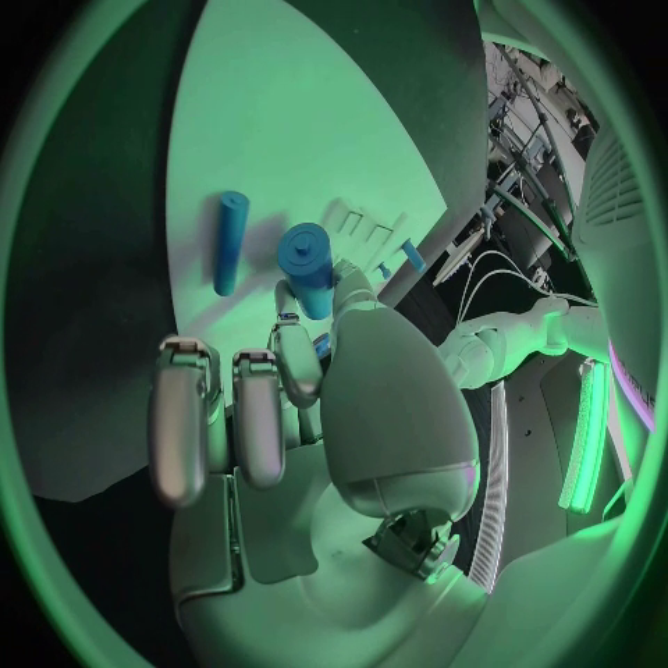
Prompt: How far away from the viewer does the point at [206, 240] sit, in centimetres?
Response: 8.6 cm.

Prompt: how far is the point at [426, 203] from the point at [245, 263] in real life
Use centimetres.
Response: 24.1 cm.

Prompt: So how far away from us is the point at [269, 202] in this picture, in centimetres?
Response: 9.5 cm.

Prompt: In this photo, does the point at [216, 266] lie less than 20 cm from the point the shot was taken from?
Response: Yep.

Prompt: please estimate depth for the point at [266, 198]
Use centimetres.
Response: 9.2 cm.

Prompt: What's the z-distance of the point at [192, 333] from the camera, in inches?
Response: 5.0 in.

